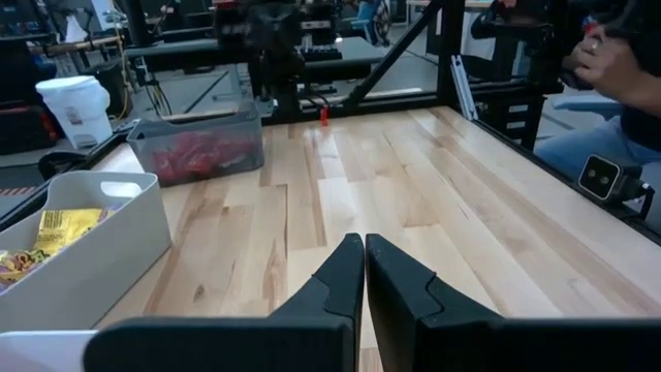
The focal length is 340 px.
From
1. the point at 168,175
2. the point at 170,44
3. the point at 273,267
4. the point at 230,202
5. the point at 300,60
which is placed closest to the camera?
the point at 273,267

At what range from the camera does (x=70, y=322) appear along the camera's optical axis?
267 millimetres

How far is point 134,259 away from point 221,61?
856mm

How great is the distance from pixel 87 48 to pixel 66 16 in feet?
1.578

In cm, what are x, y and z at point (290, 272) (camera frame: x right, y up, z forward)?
(-4.2, -8.2, 33.2)

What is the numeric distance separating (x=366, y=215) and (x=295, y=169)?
0.565ft

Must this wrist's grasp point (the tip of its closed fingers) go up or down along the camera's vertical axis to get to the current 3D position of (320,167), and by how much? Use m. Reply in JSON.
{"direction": "up", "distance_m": 0.053}

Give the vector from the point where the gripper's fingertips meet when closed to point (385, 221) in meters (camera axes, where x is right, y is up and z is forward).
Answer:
(0.051, -0.019, 0.284)

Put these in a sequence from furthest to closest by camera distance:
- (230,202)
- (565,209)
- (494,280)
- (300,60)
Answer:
(300,60), (230,202), (565,209), (494,280)

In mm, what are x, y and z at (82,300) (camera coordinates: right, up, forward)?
(-209, -92, 275)

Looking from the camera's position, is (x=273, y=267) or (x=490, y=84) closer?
(x=273, y=267)

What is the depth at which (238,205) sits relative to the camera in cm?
45.2

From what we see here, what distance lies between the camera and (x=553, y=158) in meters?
0.490

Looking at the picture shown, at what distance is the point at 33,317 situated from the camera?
23.9cm

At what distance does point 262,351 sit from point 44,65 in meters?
4.732

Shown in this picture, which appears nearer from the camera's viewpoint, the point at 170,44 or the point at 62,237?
the point at 62,237

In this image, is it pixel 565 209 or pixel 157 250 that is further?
pixel 565 209

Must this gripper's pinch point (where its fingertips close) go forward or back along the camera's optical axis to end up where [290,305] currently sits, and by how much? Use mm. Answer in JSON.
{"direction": "back", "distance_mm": 47}

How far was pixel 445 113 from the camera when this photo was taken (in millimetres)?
717

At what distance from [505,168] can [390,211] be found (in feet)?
0.656

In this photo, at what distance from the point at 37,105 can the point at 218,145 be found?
4.023 metres

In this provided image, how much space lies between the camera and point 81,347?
0.189 m

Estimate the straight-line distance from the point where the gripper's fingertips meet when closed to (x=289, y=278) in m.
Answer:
0.231

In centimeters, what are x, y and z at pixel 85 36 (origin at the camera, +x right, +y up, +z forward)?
(-284.2, 174.7, 378.9)

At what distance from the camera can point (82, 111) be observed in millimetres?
3219

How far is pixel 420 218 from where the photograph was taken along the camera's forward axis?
39.2cm

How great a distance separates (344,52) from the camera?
1.058 m
